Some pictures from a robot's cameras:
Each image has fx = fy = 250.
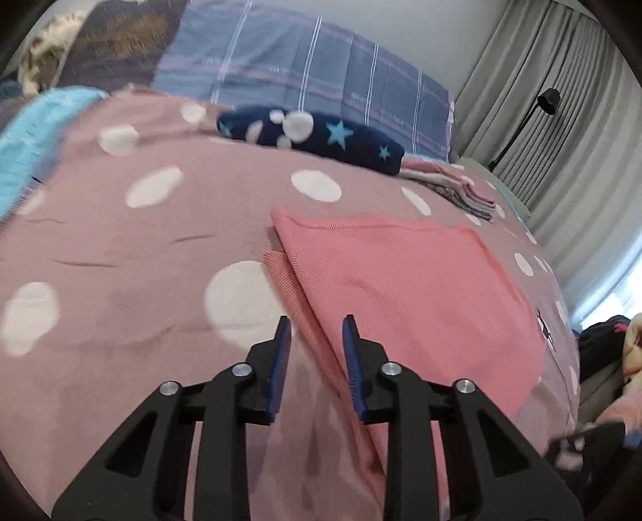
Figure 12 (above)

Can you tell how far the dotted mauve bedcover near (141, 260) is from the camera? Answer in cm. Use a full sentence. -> The camera depth at the dotted mauve bedcover near (141, 260) is 15.3 centimeters.
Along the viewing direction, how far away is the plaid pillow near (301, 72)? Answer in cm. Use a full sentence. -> In this image, the depth of the plaid pillow near (301, 72) is roughly 73.7 centimeters.
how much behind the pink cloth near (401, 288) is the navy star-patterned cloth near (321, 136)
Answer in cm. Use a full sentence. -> Relative to the pink cloth near (401, 288), the navy star-patterned cloth near (321, 136) is further back by 21.2 centimeters.
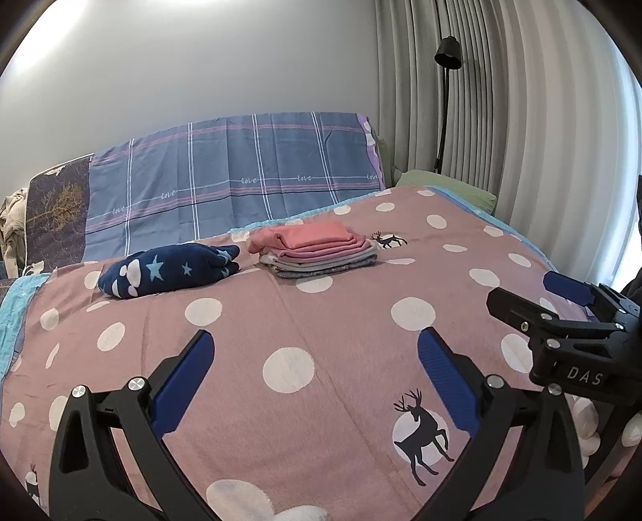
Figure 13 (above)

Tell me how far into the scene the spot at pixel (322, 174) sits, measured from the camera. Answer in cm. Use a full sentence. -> The camera depth at the spot at pixel (322, 174) is 112.3 centimeters.
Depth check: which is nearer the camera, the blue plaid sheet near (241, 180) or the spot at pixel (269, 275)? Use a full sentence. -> When the blue plaid sheet near (241, 180) and the spot at pixel (269, 275) are compared by distance to the camera, the closer is the spot at pixel (269, 275).
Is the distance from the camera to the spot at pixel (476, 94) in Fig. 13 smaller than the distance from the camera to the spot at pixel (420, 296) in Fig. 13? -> Nope
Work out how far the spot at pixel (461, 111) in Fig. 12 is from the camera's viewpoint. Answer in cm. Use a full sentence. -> The distance between the camera and the spot at pixel (461, 111) in Fig. 12 comes out to 131.9 centimeters.
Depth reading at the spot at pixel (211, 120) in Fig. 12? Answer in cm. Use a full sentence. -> The photo places the spot at pixel (211, 120) in Fig. 12 at a depth of 41.8 centimeters.
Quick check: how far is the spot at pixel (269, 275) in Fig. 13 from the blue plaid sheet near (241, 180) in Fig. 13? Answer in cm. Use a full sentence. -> The segment joining the spot at pixel (269, 275) in Fig. 13 and the blue plaid sheet near (241, 180) in Fig. 13 has a length of 66.1 centimeters.
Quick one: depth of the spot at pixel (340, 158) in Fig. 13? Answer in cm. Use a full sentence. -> The z-distance from the camera to the spot at pixel (340, 158) in Fig. 13 is 116.7 centimeters.
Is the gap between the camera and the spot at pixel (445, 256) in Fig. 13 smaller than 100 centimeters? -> Yep
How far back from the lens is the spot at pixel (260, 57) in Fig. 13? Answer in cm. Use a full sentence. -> The camera sees the spot at pixel (260, 57) in Fig. 13 at a depth of 99.1 centimeters.
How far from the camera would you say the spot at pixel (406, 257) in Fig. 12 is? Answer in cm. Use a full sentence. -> From the lens, the spot at pixel (406, 257) in Fig. 12 is about 25.2 centimeters away.
